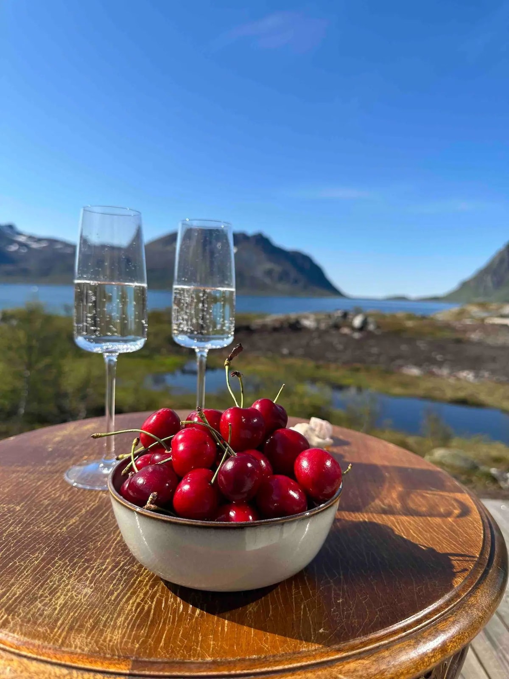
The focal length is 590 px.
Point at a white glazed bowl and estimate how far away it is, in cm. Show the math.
Pixel: (220, 544)
Opposite edges: (122, 536), (317, 550)
Apparent span = √((317 − 122)² + (550 − 536)²) = 196 px
Actual span ≈ 10.3 cm
Distance = focal length × actual span ÷ apparent span = 590 × 10.3 ÷ 196 = 31.0 cm
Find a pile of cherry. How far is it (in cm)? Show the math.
Pixel: (227, 465)
Opposite edges: (94, 436), (341, 469)
Apparent span = √((341 − 94)² + (469 − 436)²) = 249 px
Actual span ≈ 14.0 cm
Distance = focal length × actual span ÷ apparent span = 590 × 14.0 ÷ 249 = 33.2 cm
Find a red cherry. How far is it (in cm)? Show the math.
Pixel: (150, 485)
Opposite edges: (120, 493), (178, 479)
Apparent span = √((178 − 120)² + (493 − 479)²) = 60 px
Actual span ≈ 3.3 cm
Distance = focal length × actual span ÷ apparent span = 590 × 3.3 ÷ 60 = 32.5 cm
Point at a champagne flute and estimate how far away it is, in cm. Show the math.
Pixel: (109, 310)
Opposite edges: (97, 489), (115, 208)
Apparent span = √((115 − 97)² + (489 − 208)²) = 282 px
Actual span ≈ 25.6 cm
Distance = focal length × actual span ÷ apparent span = 590 × 25.6 ÷ 282 = 53.6 cm
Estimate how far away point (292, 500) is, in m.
0.321
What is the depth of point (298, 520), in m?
0.310
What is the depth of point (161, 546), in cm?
31.0
